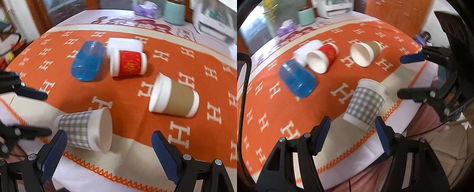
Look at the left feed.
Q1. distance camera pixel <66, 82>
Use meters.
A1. Approximately 0.319 meters.

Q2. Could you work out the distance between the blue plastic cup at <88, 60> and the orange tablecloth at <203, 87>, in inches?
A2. Best guess: 12.2 inches.

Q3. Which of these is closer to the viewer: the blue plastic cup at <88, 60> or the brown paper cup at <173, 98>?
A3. The brown paper cup sits closer.

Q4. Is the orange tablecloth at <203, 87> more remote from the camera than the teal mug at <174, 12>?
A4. No

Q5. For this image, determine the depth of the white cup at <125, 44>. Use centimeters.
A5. I'd say 30.9 centimeters.

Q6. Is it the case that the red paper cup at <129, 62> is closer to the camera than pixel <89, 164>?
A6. No

